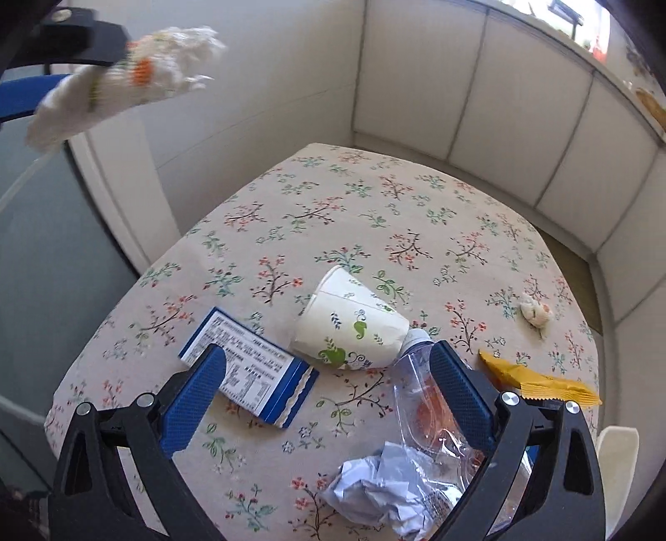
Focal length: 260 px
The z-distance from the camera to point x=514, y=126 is 58.0 cm.
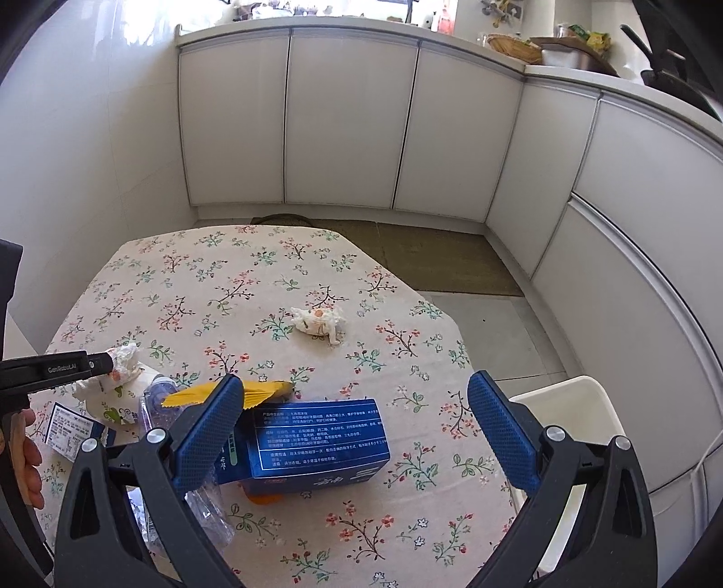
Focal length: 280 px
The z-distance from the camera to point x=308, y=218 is 103.6 cm.
